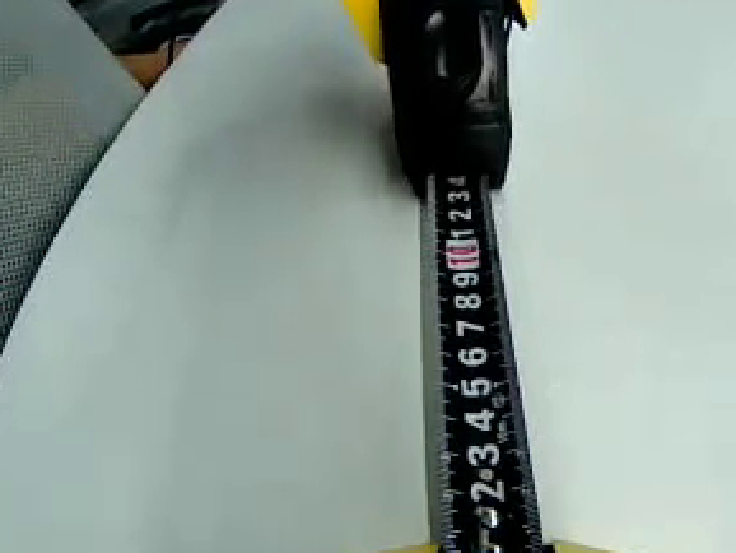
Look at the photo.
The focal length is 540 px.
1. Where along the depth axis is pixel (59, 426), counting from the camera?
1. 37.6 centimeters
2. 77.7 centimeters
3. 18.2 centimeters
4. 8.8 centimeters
3
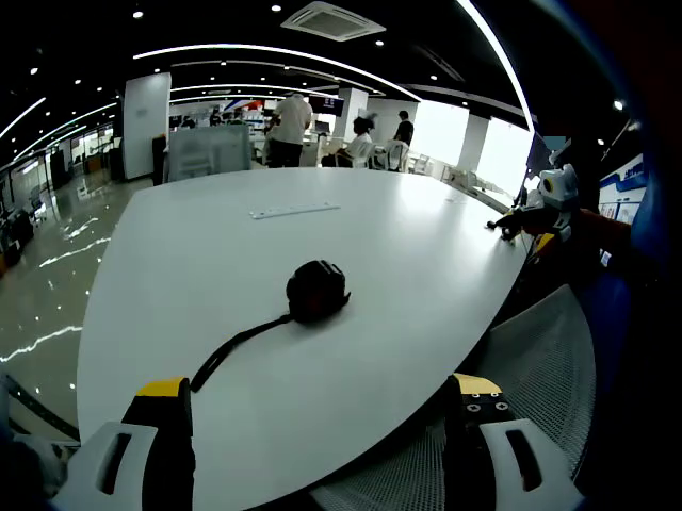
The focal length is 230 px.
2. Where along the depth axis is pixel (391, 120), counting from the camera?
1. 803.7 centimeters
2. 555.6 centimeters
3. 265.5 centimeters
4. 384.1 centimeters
2
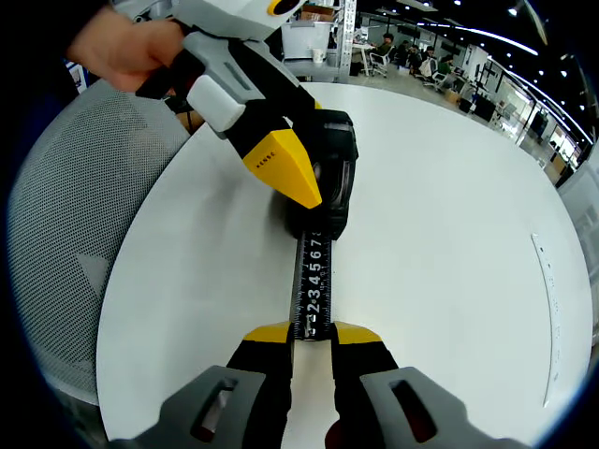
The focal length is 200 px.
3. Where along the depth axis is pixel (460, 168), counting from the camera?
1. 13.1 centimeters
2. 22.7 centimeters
2
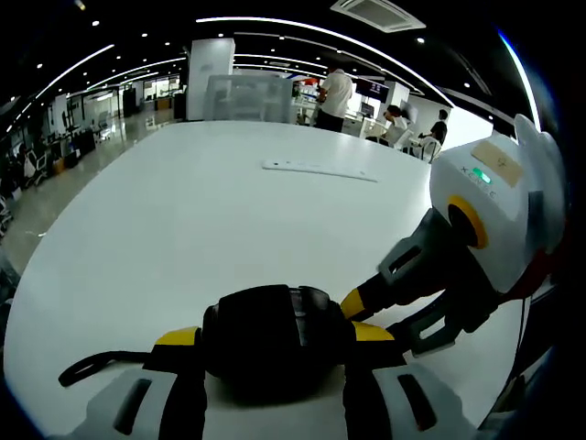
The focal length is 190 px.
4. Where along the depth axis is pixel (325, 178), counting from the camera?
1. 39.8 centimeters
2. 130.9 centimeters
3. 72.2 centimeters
1
